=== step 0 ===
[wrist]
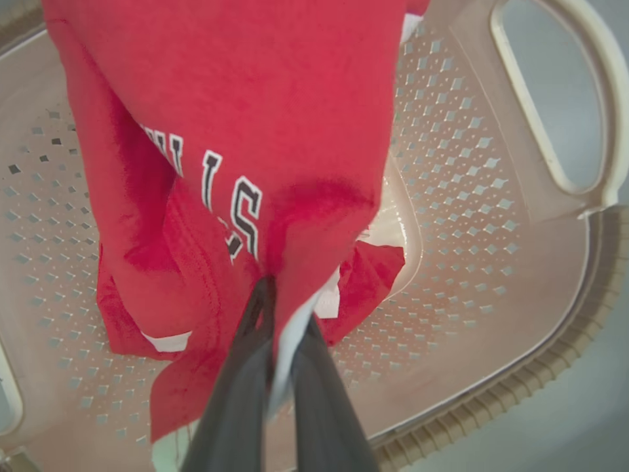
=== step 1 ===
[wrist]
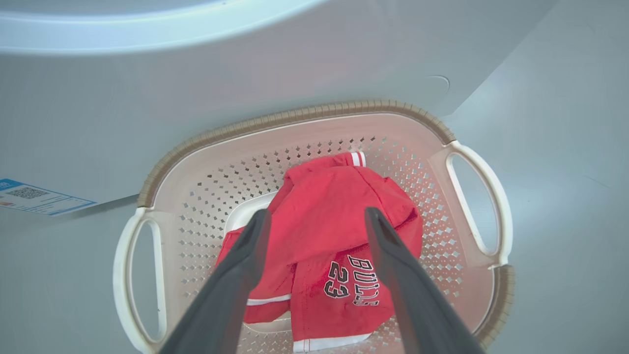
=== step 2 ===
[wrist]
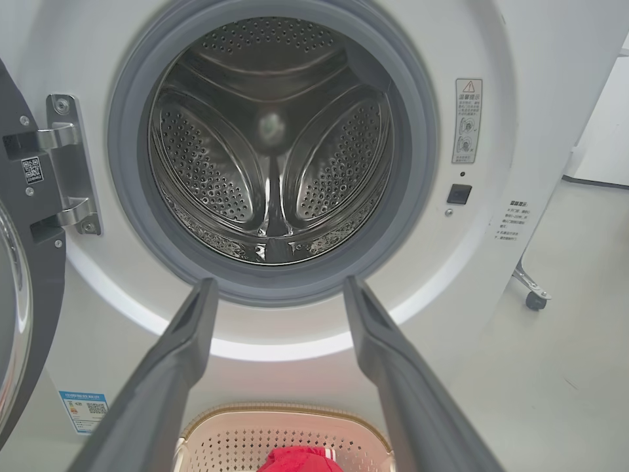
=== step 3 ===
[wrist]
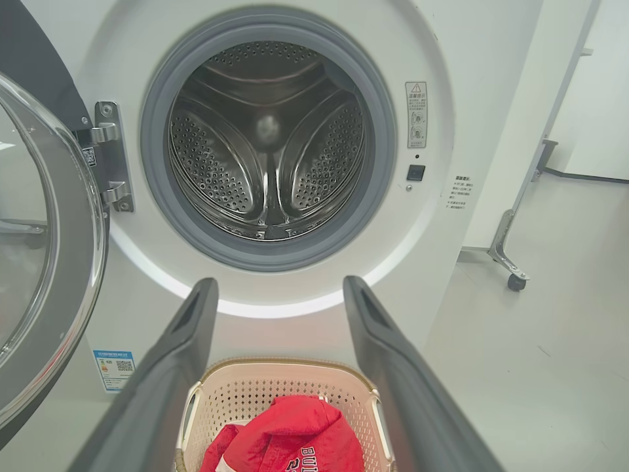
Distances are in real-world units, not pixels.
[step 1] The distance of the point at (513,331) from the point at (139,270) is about 49 centimetres.
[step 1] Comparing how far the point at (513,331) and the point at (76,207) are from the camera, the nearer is the point at (76,207).
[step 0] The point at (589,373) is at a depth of 33 centimetres.
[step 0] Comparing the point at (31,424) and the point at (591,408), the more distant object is the point at (591,408).
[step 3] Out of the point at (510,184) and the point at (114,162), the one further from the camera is the point at (510,184).
